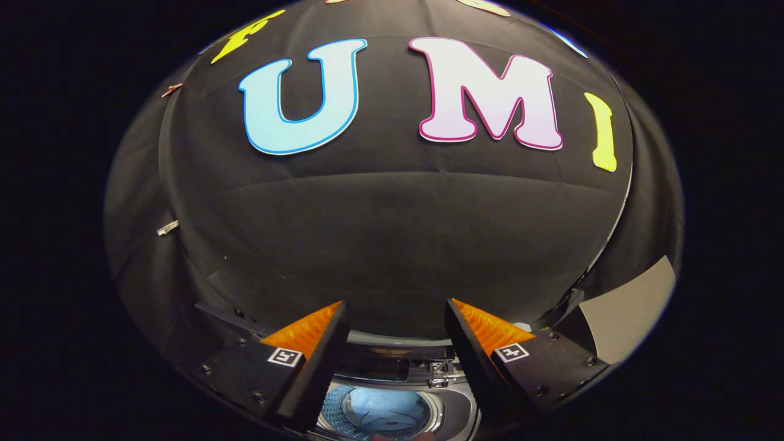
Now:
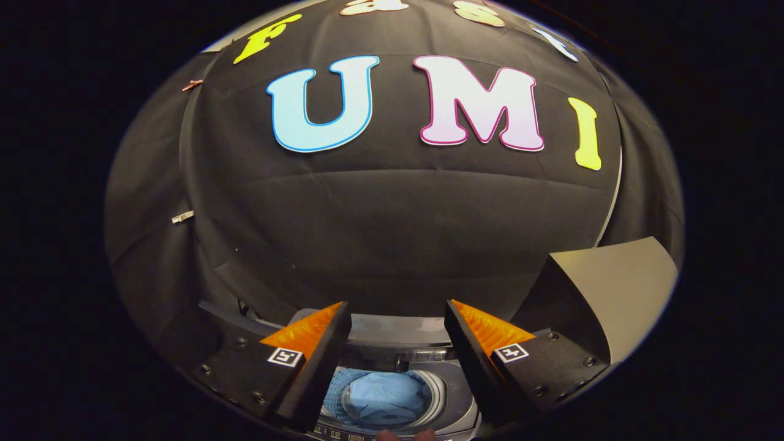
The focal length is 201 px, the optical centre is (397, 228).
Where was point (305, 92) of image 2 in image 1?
[280, 85]
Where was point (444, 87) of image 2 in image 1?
[447, 72]
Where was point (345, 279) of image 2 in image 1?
[338, 290]
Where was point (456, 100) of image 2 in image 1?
[462, 88]
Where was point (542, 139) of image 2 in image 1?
[560, 137]
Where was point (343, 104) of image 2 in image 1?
[323, 96]
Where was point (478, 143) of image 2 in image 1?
[489, 140]
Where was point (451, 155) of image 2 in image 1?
[457, 154]
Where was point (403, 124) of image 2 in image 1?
[398, 116]
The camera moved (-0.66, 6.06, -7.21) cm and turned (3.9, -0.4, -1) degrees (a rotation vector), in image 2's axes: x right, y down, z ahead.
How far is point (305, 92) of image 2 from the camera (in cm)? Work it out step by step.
Same point in image 1: (280, 85)
Lens distortion: too large to triangulate
Depth by eye ≈ 35.9 cm
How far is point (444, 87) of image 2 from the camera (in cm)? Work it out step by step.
Same point in image 1: (447, 72)
Lens distortion: too large to triangulate
Depth by eye ≈ 35.5 cm
